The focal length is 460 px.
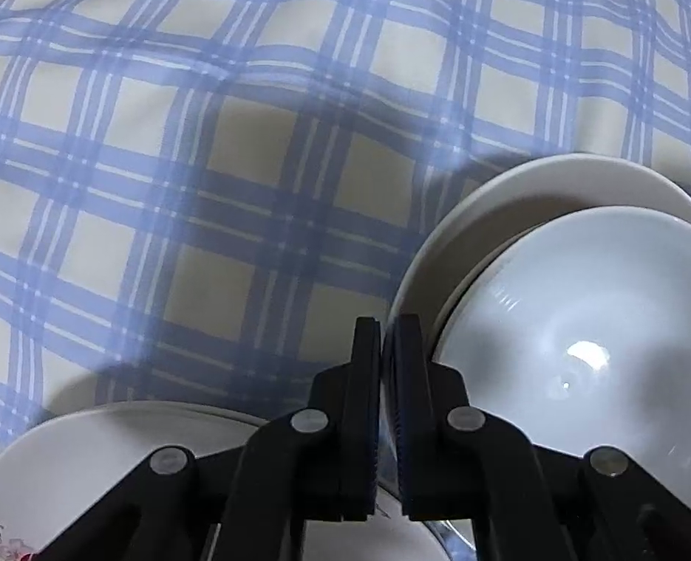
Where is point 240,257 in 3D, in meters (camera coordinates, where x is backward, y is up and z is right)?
(-0.161, 0.008, -0.038)

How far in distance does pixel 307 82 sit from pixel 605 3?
0.176 metres

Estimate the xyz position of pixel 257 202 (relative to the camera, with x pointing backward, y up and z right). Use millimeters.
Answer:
(-162, 28, -32)

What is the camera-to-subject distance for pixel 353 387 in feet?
0.310

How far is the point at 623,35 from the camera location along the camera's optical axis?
183mm

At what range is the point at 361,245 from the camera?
0.165 meters

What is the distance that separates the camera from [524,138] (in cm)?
17.5

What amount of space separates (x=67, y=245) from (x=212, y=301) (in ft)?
0.222

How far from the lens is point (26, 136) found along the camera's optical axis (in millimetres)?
162

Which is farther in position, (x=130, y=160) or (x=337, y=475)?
(x=130, y=160)

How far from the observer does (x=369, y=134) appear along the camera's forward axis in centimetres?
16.7

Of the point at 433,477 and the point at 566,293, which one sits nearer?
the point at 433,477

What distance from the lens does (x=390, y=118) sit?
16.9 cm

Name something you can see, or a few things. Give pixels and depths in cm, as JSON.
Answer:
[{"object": "blue checked cloth", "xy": [251, 67], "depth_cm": 16.5}, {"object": "wider white bowl", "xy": [547, 185], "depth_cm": 12.9}, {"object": "top white bowl", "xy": [599, 348], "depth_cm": 14.1}]

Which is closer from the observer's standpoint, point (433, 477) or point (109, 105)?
point (433, 477)

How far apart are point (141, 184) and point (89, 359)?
72 millimetres

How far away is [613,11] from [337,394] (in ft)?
0.793

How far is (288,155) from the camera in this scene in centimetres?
16.3
